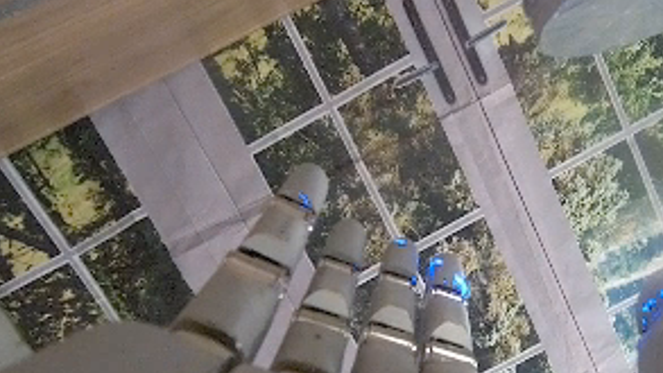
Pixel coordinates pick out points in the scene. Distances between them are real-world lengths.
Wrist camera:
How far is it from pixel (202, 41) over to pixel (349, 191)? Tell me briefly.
I get 8.5 inches.
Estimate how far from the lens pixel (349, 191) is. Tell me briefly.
About 26.4 inches from the camera.
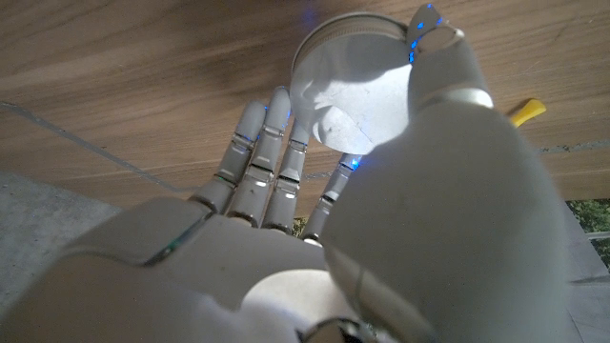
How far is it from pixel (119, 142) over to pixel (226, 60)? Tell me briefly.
I get 9.1 inches.
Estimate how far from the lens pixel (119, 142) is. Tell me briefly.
About 12.0 inches from the camera.
